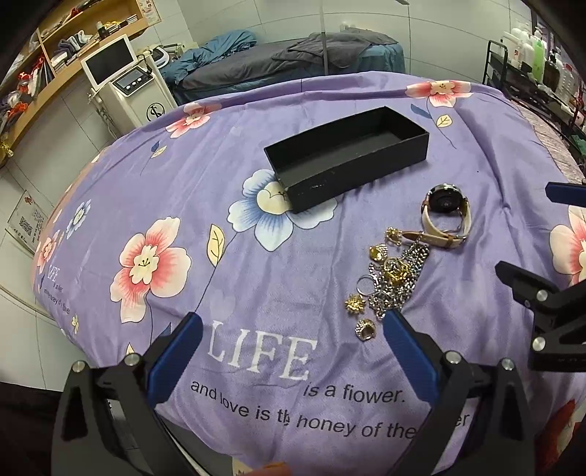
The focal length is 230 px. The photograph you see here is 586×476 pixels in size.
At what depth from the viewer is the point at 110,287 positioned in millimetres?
254

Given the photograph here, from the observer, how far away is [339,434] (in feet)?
0.427

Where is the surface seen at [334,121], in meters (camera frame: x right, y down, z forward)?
(0.056, -0.171, 0.266)

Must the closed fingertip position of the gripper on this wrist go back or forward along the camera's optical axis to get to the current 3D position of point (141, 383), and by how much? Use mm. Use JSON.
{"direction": "back", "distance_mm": 75}

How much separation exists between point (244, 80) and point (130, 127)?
745 mm

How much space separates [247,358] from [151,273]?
176mm

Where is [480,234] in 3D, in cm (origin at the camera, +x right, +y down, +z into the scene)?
(19.0, -1.4, 16.9)

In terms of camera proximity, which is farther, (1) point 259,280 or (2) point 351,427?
(1) point 259,280

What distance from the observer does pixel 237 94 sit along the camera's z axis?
45.0 centimetres

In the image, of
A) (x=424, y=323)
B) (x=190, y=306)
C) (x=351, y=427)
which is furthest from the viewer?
(x=190, y=306)

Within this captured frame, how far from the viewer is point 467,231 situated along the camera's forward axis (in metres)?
0.167

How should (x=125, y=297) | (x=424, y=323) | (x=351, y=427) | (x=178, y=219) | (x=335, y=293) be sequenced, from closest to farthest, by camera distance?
(x=351, y=427) → (x=424, y=323) → (x=335, y=293) → (x=125, y=297) → (x=178, y=219)

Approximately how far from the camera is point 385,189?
0.239 metres

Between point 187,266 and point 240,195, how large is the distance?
0.120 metres

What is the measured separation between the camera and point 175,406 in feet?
0.520

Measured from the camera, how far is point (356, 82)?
388 mm

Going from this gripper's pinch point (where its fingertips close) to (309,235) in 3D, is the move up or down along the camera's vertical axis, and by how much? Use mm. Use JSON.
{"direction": "up", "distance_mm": 47}

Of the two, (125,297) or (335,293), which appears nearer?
(335,293)

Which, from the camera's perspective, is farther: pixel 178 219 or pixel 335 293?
pixel 178 219

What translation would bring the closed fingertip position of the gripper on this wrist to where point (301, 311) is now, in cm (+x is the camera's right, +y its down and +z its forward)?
(0.7, 2.0, 6.1)

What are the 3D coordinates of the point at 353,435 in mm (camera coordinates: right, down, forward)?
(47, 148, 126)

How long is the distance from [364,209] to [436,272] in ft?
0.336

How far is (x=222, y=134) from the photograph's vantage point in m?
0.404

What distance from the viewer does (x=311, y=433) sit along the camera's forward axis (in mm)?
134

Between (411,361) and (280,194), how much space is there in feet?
0.796

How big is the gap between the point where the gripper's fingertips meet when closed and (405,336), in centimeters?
6.8

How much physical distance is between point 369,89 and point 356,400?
1.752 ft
